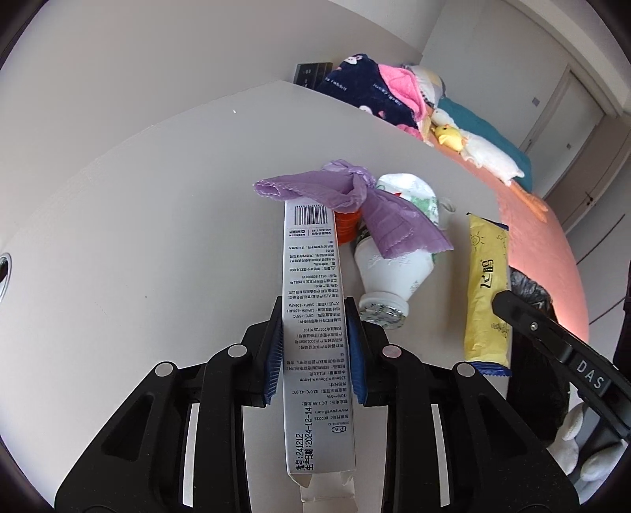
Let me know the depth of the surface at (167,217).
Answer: approx. 16.6 cm
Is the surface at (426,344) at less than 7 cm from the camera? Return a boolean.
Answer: false
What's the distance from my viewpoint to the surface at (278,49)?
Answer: approx. 33.9 cm
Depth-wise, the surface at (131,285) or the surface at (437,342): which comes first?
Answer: the surface at (131,285)
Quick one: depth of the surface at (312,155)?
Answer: approx. 25.9 cm
